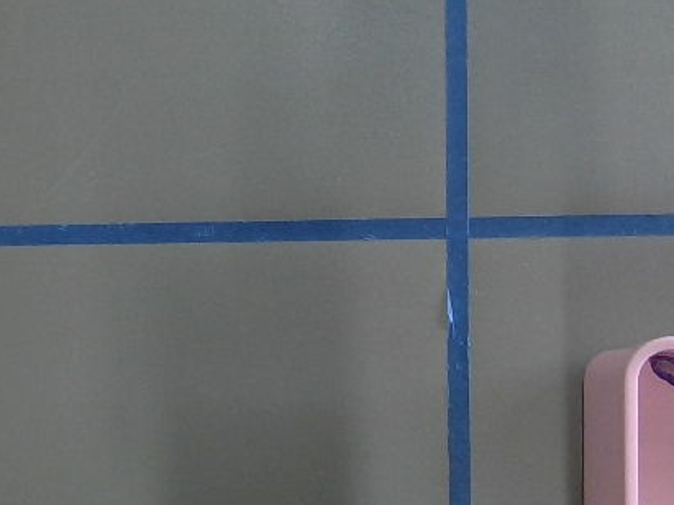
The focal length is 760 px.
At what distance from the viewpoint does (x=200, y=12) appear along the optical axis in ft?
1.241

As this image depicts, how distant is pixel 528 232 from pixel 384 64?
10.6cm

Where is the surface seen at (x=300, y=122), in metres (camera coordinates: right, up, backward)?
(-0.017, 0.063, -0.369)

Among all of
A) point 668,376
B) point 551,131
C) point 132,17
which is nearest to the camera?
point 668,376

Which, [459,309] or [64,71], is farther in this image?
[64,71]

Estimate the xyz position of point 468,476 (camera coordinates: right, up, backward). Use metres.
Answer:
(0.061, -0.104, -0.349)

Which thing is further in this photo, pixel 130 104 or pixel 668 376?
pixel 130 104

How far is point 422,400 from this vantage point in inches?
13.92

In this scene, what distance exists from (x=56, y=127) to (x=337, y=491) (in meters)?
0.225

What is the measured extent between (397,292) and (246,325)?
0.074 m

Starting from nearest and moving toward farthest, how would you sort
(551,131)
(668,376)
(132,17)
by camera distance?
1. (668,376)
2. (551,131)
3. (132,17)

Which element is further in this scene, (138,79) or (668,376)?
(138,79)

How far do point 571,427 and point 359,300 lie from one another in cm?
11.4

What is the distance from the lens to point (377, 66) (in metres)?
0.368

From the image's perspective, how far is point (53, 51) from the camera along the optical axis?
1.260 ft

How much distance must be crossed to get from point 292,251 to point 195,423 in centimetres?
9.5

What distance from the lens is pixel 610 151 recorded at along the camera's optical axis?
354 mm

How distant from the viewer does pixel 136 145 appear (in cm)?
37.6

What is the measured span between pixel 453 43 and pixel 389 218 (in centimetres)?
8.9

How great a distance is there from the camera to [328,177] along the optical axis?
366 mm

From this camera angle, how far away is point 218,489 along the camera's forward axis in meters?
0.360

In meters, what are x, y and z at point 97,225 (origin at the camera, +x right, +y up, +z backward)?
(-0.118, 0.013, -0.375)

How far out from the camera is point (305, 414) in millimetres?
358
